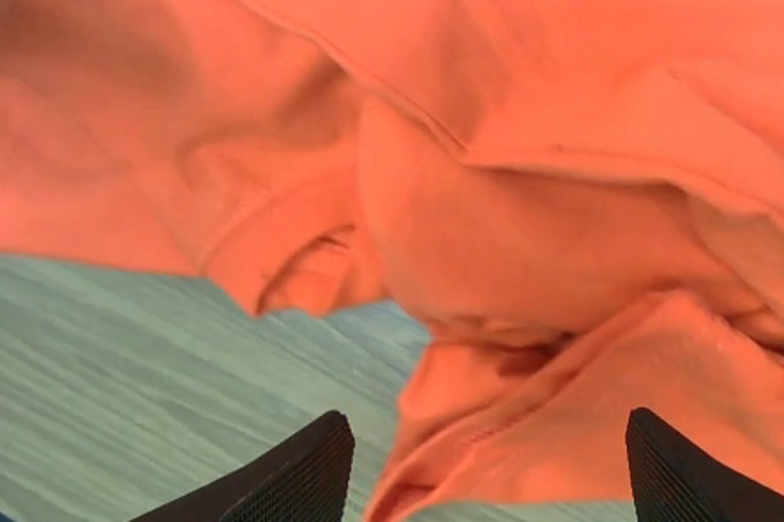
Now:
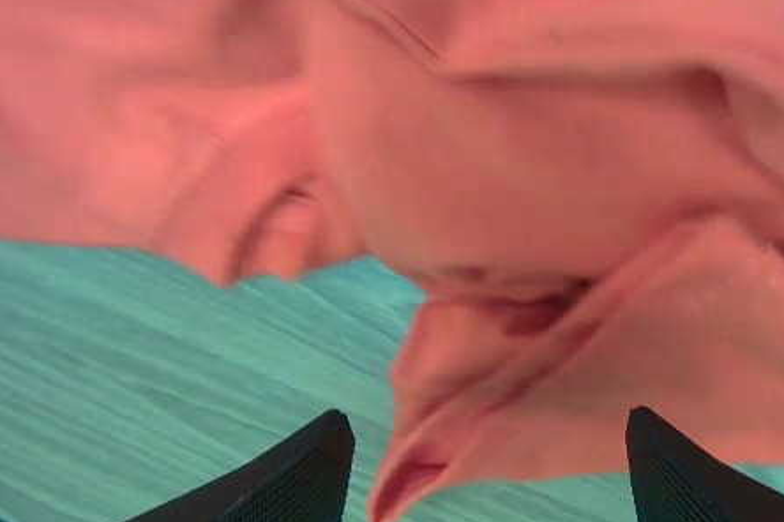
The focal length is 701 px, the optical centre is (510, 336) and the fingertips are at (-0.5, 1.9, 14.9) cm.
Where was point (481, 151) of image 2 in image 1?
[492, 225]
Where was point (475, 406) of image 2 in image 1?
[468, 434]
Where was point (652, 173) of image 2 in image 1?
[628, 252]
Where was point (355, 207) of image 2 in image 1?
[384, 260]
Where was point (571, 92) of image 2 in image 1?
[567, 184]
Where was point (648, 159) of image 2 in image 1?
[625, 241]
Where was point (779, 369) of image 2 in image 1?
[725, 416]
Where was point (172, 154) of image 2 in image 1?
[227, 200]
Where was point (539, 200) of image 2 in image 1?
[536, 266]
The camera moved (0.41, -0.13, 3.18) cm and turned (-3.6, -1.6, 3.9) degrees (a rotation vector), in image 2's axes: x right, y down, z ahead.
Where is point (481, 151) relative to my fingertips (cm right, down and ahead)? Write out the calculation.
Same point in image 1: (492, 225)
Lens distortion: small
Corrected for the turn = (492, 225) rotated by (3.6, 1.6, -3.9) degrees = (502, 180)
Disparity in y = 180 - 151 = 29 px
Pixels from centre = 180 - 336 = -156 px
Depth = (focal length * move down - pixels from centre * move ahead) / disparity = (701 * (-0.13) - (-156) * 3.18) / 29 = (-91.13 - (-496.08)) / 29 = 404.95 / 29 = 14.0 cm
Right of the camera = (x - centre x) * depth / focal length = (481 - 510) * 14.0 / 701 = -0.6 cm
Down from the camera = (y - centre y) * depth / focal length = (151 - 336) * 14.0 / 701 = -3.7 cm
Offset = (right, down, depth) - fingertips = (-0.6, -3.7, 14.0) - (-0.5, 1.9, 14.9) = (-0.1, -5.6, -0.9) cm
Would the fingertips close on that exact spot? no
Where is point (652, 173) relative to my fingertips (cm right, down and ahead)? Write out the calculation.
Same point in image 1: (628, 252)
Lens distortion: small
Corrected for the turn = (628, 252) rotated by (3.6, 1.6, -3.9) degrees = (642, 198)
Disparity in y = 198 - 173 = 25 px
Pixels from centre = 198 - 336 = -138 px
Depth = (focal length * move down - pixels from centre * move ahead) / disparity = (701 * (-0.13) - (-138) * 3.18) / 25 = (-91.13 - (-438.84)) / 25 = 347.71 / 25 = 13.9 cm
Right of the camera = (x - centre x) * depth / focal length = (652 - 510) * 13.9 / 701 = 2.8 cm
Down from the camera = (y - centre y) * depth / focal length = (173 - 336) * 13.9 / 701 = -3.2 cm
Offset = (right, down, depth) - fingertips = (2.8, -3.2, 13.9) - (-0.5, 1.9, 14.9) = (3.3, -5.1, -1.0) cm
Would the fingertips close on that exact spot? no
